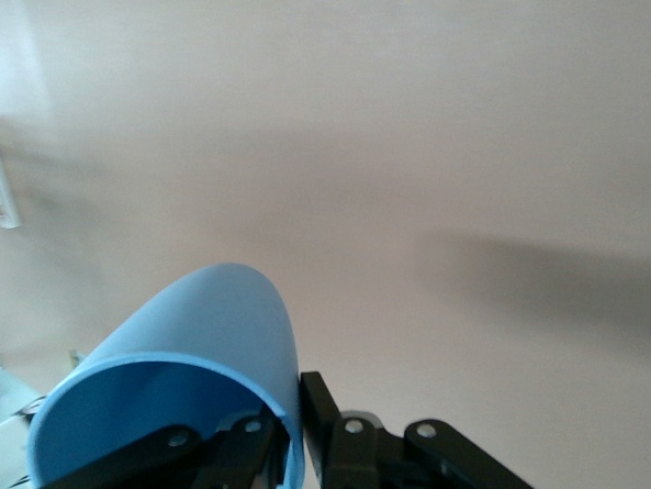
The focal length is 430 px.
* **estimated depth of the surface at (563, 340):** 35.1cm.
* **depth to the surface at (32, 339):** 109.6cm.
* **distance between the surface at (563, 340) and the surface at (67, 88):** 71.9cm.
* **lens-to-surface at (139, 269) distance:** 68.9cm.
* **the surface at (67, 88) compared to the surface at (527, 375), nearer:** The surface at (527, 375).
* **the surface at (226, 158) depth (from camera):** 49.7cm.
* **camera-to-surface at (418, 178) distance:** 37.4cm.
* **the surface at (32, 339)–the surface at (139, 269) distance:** 64.3cm.
